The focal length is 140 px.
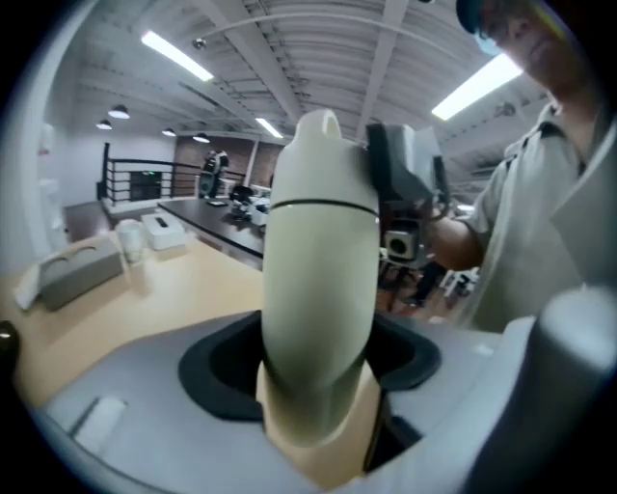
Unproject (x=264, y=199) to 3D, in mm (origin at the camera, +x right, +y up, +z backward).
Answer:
(-338, 325, -1037)

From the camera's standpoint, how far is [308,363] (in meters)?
0.07

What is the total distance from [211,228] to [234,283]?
42.0cm

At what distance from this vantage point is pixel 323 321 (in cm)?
7.2

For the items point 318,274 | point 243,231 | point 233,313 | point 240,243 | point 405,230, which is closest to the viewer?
point 318,274

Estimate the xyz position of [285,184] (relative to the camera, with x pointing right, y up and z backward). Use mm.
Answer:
(-14, 33, -79)

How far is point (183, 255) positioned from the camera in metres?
0.40

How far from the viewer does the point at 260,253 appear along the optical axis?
0.59m

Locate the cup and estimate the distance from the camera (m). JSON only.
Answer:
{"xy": [323, 289], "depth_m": 0.072}

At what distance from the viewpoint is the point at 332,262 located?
72 mm

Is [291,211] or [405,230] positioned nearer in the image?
[291,211]

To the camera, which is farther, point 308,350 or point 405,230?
point 405,230

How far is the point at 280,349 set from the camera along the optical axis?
80 mm

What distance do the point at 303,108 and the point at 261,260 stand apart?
3.60 m

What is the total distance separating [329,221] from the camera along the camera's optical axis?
7.2 cm

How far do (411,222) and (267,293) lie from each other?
14.0 centimetres

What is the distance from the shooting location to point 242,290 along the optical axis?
37.0 cm
